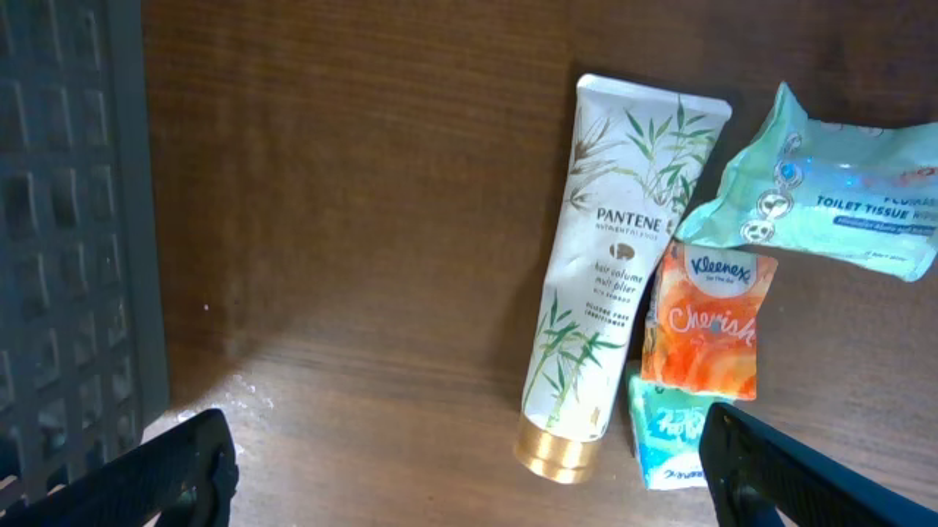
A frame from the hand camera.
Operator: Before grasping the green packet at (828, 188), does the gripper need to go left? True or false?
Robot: False.
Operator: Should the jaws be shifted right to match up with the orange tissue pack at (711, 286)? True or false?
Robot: True.
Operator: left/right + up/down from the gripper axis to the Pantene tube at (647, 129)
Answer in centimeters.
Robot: The sideways and vertical offset from the gripper's axis to the Pantene tube at (647, 129) is 8.8 cm to the right and 2.9 cm up.
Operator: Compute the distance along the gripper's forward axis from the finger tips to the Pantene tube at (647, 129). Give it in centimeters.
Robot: About 16.9 cm.
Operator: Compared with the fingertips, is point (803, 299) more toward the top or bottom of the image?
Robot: Point (803, 299) is nearer the top of the image than the fingertips.
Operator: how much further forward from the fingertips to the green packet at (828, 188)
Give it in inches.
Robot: 5.2 in forward.
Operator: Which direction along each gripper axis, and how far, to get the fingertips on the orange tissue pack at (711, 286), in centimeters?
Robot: Shift 12.2 cm to the right, 4.2 cm down and 13.9 cm forward.
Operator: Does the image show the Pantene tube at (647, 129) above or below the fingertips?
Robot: In the image, the Pantene tube at (647, 129) is above the fingertips.
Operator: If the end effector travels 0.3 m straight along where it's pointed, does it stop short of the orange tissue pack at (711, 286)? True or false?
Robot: False.
